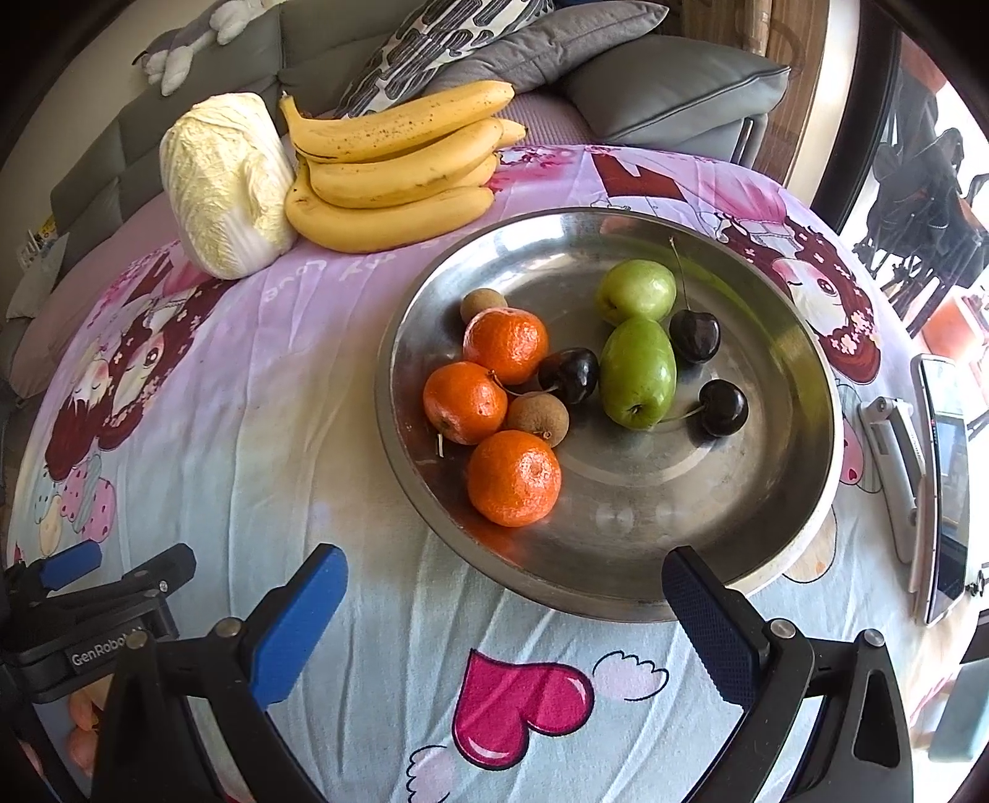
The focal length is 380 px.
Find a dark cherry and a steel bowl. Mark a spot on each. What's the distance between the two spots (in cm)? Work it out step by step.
Dark cherry: at (572, 372), depth ≈ 16.1 cm
Steel bowl: at (750, 497), depth ≈ 15.3 cm
Difference across the image ≈ 10.6 cm
Depth difference = 16.1 - 15.3 = 0.8 cm
Total distance = sqrt(difference across the image^2 + depth difference^2) = sqrt(10.6^2 + 0.8^2) = 10.6 cm
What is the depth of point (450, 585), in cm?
14.5
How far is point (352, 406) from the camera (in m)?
0.191
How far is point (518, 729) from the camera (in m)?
0.114
